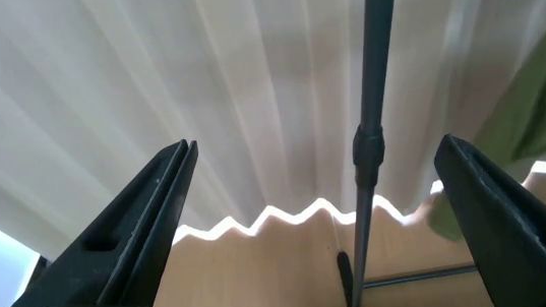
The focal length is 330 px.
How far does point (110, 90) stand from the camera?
725 millimetres

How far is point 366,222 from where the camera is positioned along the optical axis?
1.564ft

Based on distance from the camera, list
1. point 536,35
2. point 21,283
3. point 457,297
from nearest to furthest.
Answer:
point 536,35, point 457,297, point 21,283

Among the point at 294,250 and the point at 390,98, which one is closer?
the point at 390,98

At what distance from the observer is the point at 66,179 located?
3.060 ft

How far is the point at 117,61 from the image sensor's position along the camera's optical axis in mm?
675

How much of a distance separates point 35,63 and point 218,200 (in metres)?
0.571

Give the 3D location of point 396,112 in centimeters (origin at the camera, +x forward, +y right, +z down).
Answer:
(79.8, 29.8, -10.0)

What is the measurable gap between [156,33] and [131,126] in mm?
258

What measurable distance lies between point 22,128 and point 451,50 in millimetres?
971

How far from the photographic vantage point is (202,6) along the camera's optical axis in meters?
0.603

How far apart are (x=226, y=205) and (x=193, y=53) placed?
53.8 cm

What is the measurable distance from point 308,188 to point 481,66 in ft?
1.826

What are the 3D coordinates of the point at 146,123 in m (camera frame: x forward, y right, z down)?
(0.797, -0.296, -0.070)

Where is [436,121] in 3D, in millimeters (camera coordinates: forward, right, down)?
(827, 415, -82)

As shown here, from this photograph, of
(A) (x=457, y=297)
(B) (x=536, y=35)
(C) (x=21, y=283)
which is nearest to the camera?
(B) (x=536, y=35)

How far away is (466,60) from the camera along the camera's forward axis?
27.68 inches

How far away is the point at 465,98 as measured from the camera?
0.776m

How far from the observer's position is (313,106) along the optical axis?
78.3cm

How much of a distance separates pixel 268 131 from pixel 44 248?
38.40 inches

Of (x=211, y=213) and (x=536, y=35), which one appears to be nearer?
(x=536, y=35)

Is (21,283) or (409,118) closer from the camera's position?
(409,118)

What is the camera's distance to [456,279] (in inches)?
35.73
